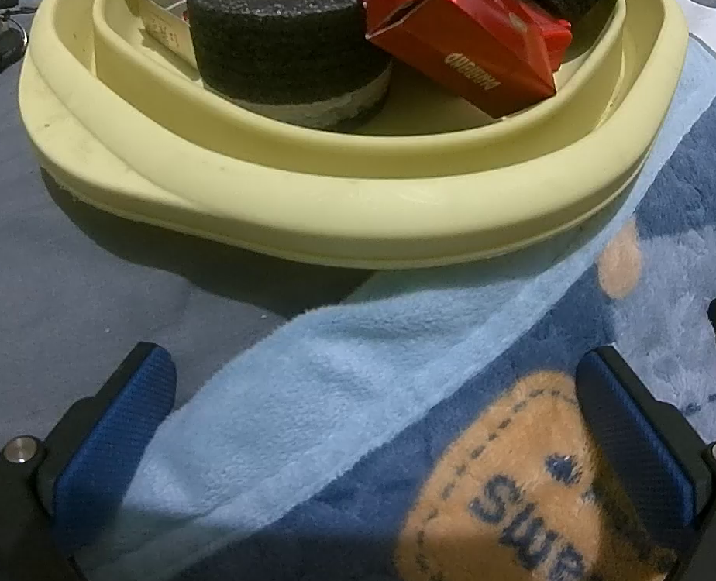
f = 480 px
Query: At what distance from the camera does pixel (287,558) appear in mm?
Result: 82 millimeters or so.
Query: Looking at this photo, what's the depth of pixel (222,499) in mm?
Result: About 84 millimeters from the camera.
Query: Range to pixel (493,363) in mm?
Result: I'd estimate 104 millimeters.
